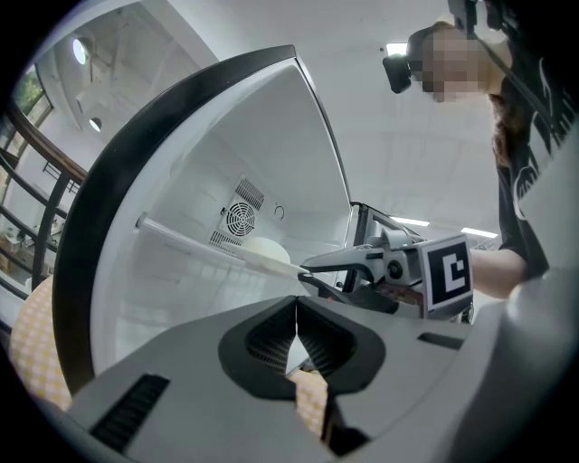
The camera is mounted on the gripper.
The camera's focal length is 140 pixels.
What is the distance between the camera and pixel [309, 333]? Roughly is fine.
Its depth is about 9cm.
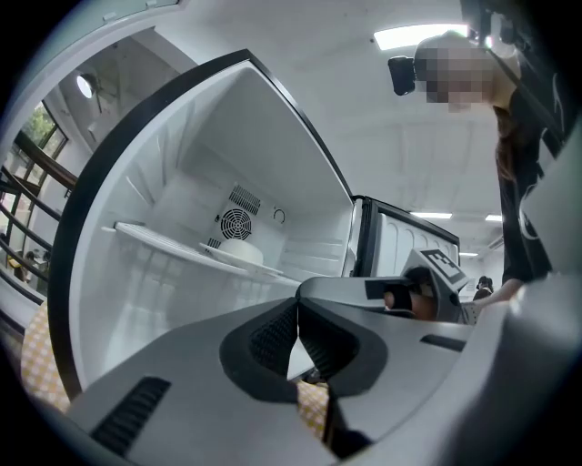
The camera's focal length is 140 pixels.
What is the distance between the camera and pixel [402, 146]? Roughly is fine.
Its depth is about 198cm.
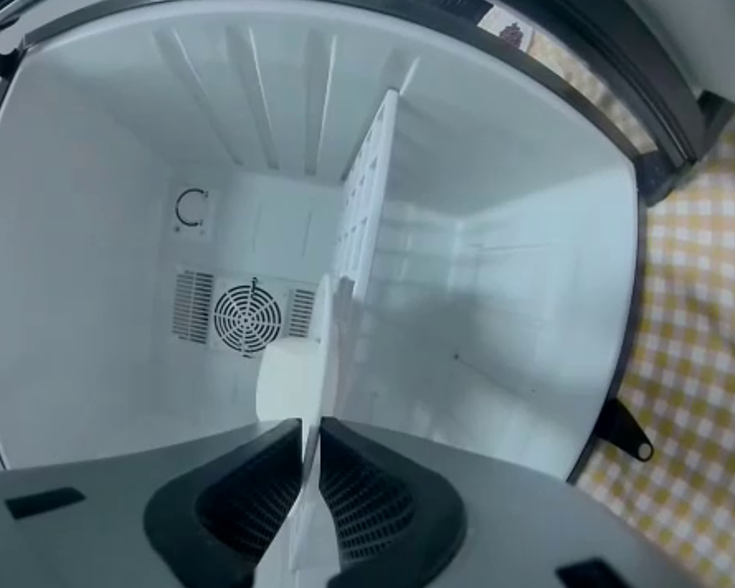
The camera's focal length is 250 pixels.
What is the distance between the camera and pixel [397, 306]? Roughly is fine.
Its depth is about 31cm.
